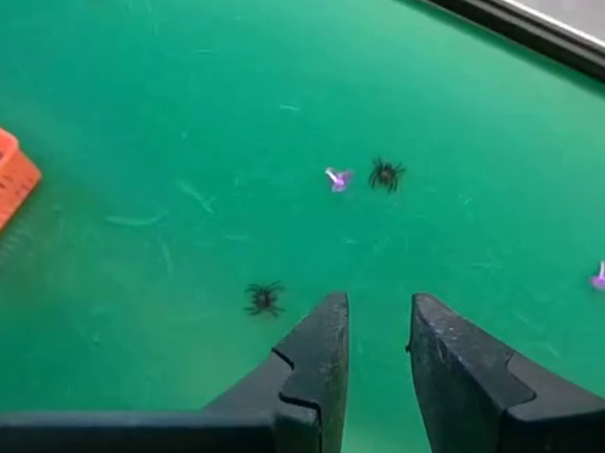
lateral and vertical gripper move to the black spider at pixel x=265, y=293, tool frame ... Left: 2.9 inches / down: 4.4 inches.
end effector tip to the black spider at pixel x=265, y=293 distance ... 10.5 inches.
